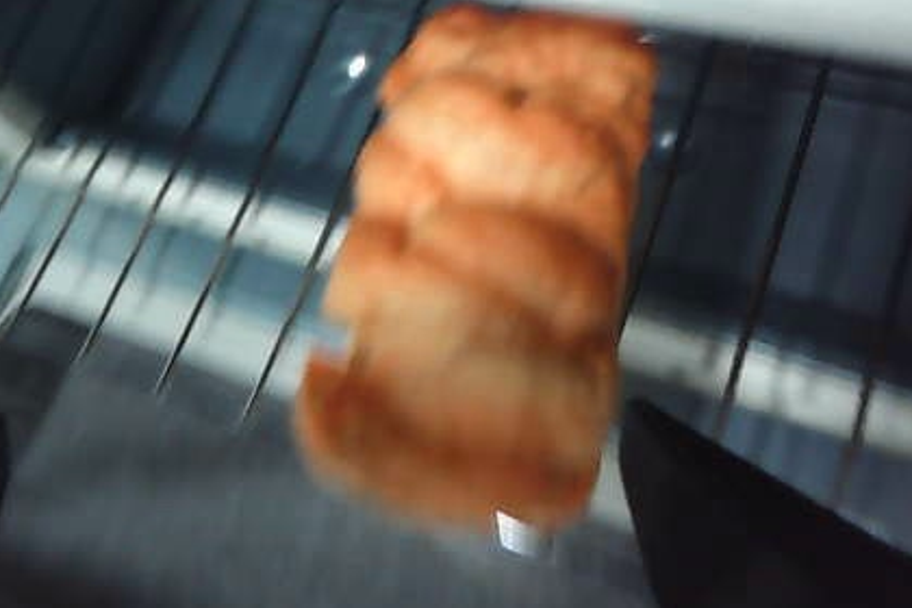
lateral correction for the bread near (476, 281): right
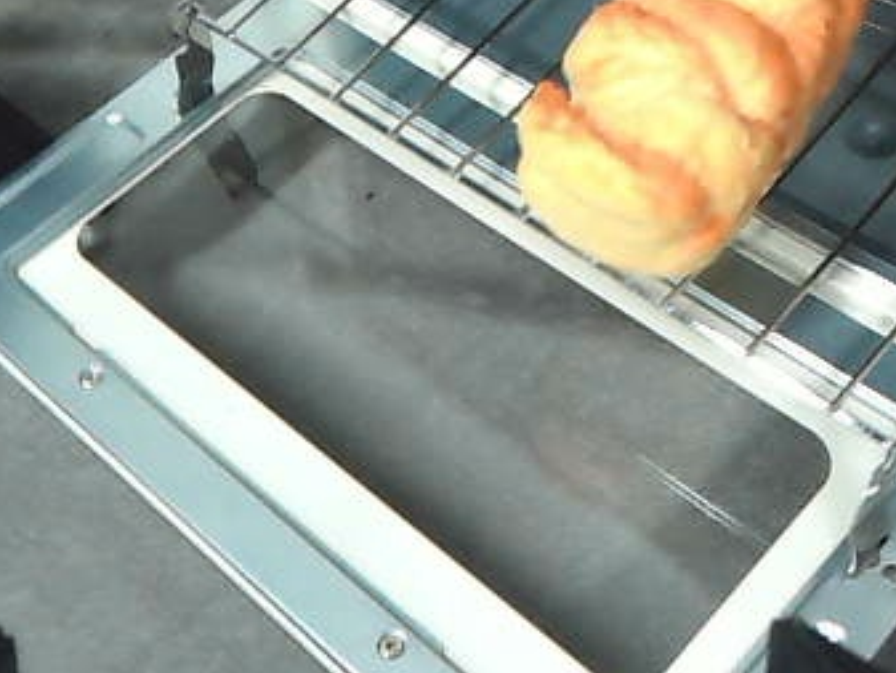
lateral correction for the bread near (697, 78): right
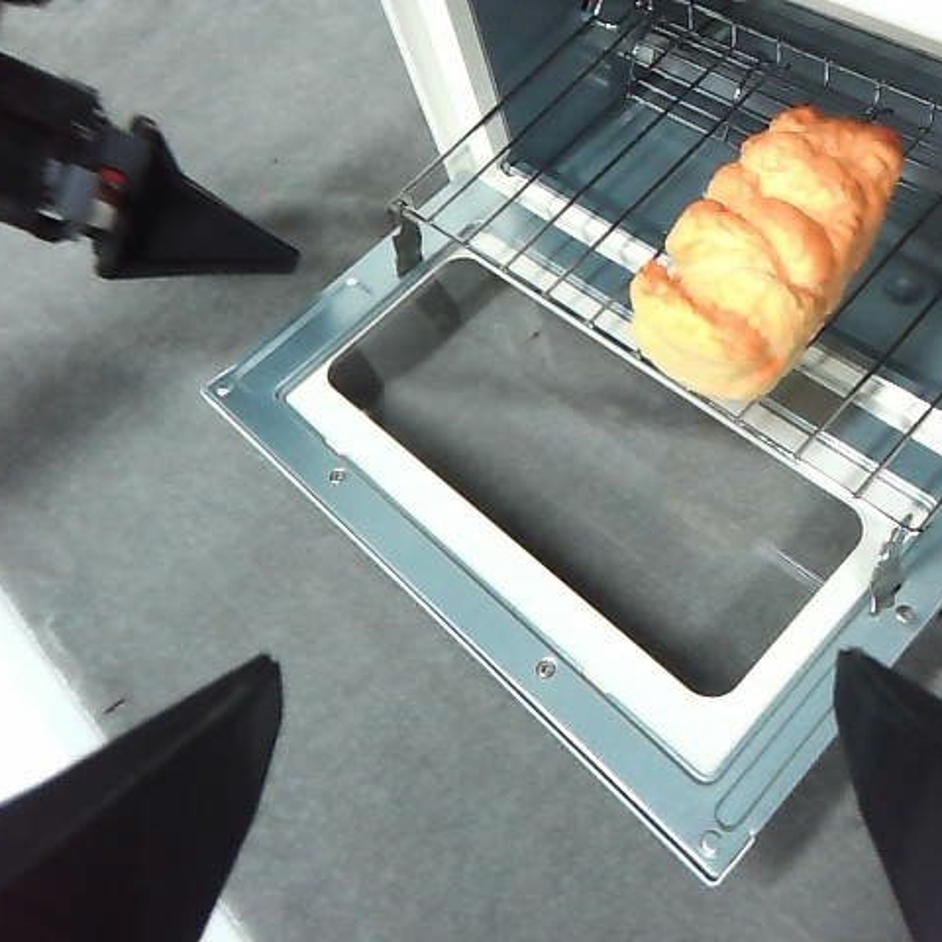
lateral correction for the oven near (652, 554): right
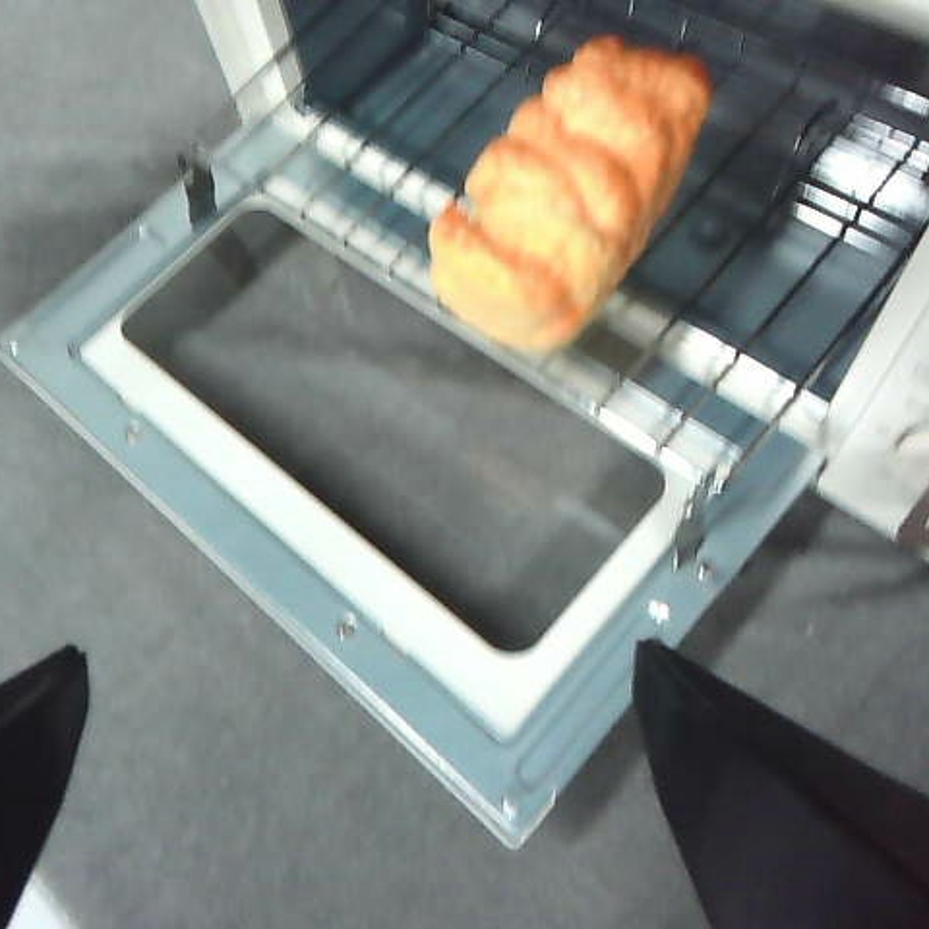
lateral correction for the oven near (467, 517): right
